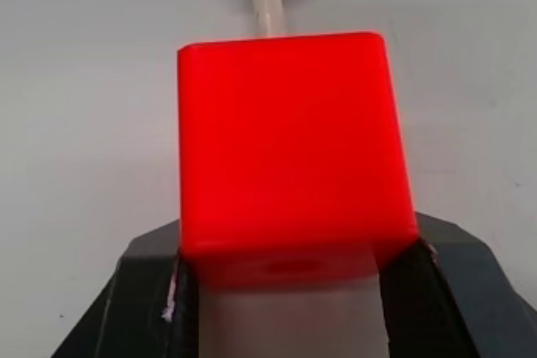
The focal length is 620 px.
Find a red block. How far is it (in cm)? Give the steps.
Pixel: (291, 153)
Opposite edges: (180, 169), (402, 153)
Apparent span = sqrt((402 - 180)^2 + (169 - 153)^2) = 223 px
Physical span: about 2.8 cm
Depth = focal length * physical span / apparent span = 620 * 2.8 / 223 = 7.8 cm
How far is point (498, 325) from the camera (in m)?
0.063
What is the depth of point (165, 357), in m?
0.063
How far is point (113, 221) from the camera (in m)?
0.102
